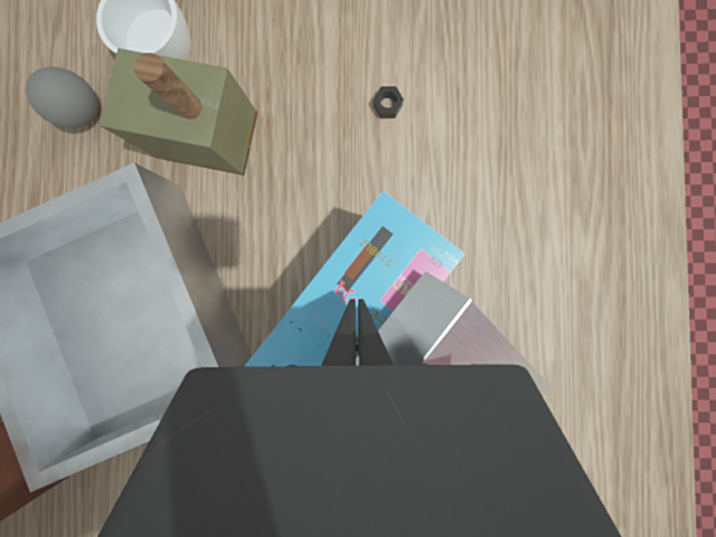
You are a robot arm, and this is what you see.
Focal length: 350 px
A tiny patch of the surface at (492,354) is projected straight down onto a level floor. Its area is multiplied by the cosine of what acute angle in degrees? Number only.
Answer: 44
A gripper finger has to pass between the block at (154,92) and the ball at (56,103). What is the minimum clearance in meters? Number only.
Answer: 0.04
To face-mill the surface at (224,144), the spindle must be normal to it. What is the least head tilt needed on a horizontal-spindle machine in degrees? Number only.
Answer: 0
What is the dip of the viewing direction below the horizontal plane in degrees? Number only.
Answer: 87
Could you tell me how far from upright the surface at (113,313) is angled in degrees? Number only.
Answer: 90
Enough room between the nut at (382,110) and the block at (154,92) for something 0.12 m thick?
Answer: No.
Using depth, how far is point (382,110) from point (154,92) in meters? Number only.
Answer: 0.14
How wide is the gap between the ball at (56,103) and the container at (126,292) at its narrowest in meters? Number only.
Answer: 0.06
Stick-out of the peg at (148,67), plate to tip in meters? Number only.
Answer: 0.04
